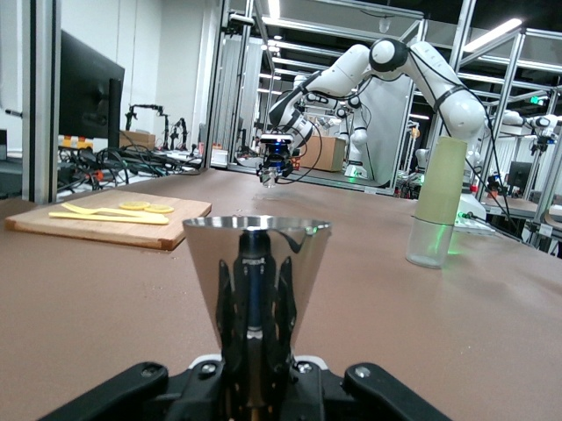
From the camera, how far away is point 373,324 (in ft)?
1.226

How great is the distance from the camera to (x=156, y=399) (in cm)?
10.4

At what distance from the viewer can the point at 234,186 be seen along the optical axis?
51.41 inches

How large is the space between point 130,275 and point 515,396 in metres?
0.402

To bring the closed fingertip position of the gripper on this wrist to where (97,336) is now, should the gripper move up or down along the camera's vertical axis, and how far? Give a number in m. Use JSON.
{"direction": "down", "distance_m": 0.039}

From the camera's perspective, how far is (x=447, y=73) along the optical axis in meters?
0.946

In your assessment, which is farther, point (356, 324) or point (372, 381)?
point (356, 324)

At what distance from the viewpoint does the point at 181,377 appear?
0.115 metres

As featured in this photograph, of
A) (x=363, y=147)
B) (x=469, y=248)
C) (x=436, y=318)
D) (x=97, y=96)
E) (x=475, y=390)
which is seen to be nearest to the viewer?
(x=475, y=390)

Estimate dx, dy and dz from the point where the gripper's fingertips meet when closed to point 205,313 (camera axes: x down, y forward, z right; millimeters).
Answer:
(37, 177, -69)

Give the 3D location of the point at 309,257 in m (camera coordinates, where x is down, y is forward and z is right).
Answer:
(0.013, 0.104, 0.008)

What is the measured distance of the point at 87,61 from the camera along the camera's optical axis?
117.6 cm

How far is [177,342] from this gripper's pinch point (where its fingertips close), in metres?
0.154

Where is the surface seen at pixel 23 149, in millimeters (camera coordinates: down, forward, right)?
(-115, 594, -460)

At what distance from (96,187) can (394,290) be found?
30.18 inches

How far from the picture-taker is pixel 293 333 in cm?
10.8

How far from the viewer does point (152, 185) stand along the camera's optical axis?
41.57 inches

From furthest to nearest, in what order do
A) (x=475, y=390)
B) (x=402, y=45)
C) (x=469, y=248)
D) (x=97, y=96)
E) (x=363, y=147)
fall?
(x=363, y=147) → (x=97, y=96) → (x=402, y=45) → (x=469, y=248) → (x=475, y=390)

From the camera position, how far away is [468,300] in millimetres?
485

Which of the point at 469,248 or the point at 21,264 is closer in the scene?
the point at 21,264

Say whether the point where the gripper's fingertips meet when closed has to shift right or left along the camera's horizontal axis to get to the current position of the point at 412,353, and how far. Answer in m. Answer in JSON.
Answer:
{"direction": "right", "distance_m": 0.133}

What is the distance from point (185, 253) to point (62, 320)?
0.221m

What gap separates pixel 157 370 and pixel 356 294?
36.2 centimetres

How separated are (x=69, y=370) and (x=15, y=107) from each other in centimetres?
54.2

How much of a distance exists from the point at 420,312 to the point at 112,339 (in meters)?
0.342

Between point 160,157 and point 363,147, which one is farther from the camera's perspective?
point 363,147

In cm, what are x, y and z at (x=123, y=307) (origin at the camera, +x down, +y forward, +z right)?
(9.1, 33.0, -15.7)
